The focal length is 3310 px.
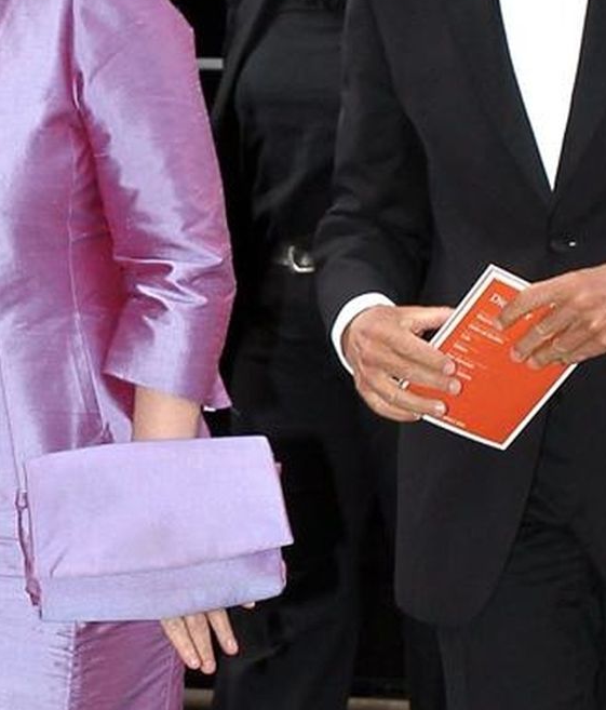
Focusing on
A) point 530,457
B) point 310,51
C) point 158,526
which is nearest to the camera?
point 158,526

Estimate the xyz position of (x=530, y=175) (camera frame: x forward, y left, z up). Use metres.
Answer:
(4.08, -0.28, 0.22)

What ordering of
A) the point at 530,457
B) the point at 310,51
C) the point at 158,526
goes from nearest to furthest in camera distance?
the point at 158,526 → the point at 530,457 → the point at 310,51

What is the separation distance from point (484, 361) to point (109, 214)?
24.9 inches

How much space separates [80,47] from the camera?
351 centimetres

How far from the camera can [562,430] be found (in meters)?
4.14

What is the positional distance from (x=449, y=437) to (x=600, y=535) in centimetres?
23

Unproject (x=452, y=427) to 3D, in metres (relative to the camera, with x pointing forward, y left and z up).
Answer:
(4.04, -0.18, -0.09)

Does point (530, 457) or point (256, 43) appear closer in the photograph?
point (530, 457)

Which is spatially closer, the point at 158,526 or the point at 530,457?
the point at 158,526

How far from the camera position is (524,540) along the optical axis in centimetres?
415

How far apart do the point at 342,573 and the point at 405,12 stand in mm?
1239

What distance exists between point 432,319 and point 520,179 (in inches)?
9.0

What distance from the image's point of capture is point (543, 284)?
3905mm

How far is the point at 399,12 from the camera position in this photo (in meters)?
4.22

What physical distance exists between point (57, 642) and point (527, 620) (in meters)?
0.81

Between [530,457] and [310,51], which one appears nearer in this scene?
[530,457]

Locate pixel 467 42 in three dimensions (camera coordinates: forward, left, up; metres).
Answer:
(4.13, -0.20, 0.39)

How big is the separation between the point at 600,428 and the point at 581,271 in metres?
0.27

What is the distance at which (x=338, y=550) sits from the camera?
5.17m

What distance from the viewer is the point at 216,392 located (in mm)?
3645

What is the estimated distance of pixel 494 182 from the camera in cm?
410

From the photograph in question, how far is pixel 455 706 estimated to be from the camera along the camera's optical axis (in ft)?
13.8
